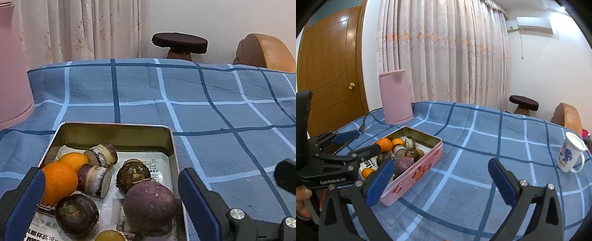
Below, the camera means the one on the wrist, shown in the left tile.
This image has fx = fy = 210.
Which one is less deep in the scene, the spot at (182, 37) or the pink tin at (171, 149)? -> the pink tin at (171, 149)
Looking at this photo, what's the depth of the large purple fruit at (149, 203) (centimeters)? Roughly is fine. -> 18 cm
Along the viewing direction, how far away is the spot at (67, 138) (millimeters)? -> 284 mm
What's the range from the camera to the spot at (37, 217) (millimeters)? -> 181 mm
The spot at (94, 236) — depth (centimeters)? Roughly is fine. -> 18 cm
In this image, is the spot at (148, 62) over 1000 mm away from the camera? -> no
